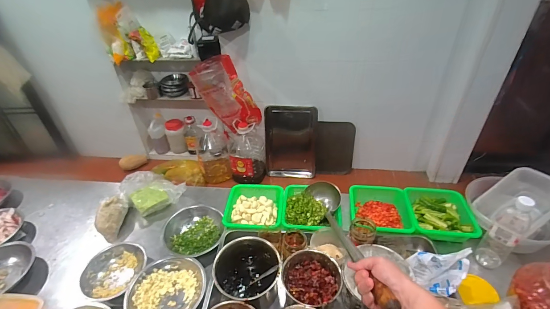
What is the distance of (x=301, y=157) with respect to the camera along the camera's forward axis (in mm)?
2343

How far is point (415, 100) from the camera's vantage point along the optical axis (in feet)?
6.706

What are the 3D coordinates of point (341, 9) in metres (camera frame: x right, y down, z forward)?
(0.417, -0.907, 1.751)

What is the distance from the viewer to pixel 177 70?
2313mm

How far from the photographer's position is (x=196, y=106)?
2424 mm

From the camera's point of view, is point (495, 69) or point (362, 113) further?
point (362, 113)

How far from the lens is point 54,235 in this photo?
35.02 inches

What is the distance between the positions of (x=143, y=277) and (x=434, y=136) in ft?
7.050

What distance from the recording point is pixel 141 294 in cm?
70.2

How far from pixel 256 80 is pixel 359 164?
3.625 feet

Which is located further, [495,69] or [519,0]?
[495,69]

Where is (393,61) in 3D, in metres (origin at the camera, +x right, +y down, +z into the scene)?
(0.810, -0.636, 1.918)

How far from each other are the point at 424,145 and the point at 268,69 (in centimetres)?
135.2

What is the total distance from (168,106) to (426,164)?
2.236 metres

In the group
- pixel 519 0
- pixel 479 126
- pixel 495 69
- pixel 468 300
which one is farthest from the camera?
pixel 479 126

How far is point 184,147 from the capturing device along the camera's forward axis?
271.1 cm

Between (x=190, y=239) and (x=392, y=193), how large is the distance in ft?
2.171

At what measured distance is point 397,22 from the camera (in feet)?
5.844

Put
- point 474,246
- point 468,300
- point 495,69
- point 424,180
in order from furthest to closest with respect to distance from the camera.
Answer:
point 424,180 > point 495,69 > point 474,246 > point 468,300

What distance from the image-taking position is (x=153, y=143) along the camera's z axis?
2.542m

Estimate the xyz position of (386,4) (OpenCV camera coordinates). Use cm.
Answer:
(68.3, -92.4, 171.9)

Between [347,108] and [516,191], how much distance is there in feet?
4.487

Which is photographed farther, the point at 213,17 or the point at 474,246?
the point at 213,17
